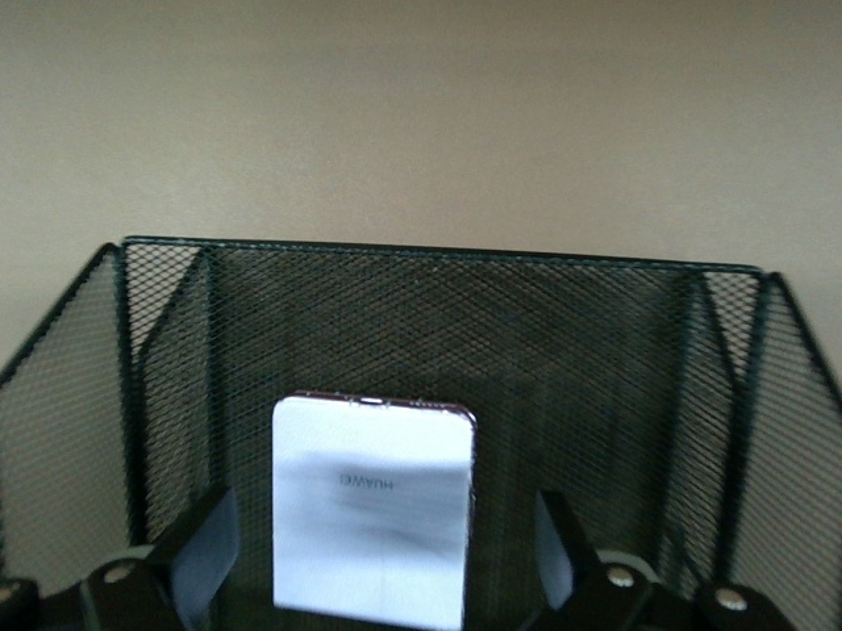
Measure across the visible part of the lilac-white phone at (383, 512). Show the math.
Actual size ≈ 7.5 cm
Endpoints: (272, 504), (470, 519)
Size in the image = √((470 - 272)² + (519 - 504)²) = 199 px
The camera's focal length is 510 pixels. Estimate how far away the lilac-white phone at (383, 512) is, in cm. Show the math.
Distance from the camera = focal length × actual size / size in the image = 510 × 7.5 / 199 = 19.2 cm
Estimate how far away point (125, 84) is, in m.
0.254
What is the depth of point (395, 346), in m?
0.259
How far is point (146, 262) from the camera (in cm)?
21.0
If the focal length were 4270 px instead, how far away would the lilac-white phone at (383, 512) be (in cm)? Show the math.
Distance from the camera = focal length × actual size / size in the image = 4270 × 7.5 / 199 = 160.9 cm
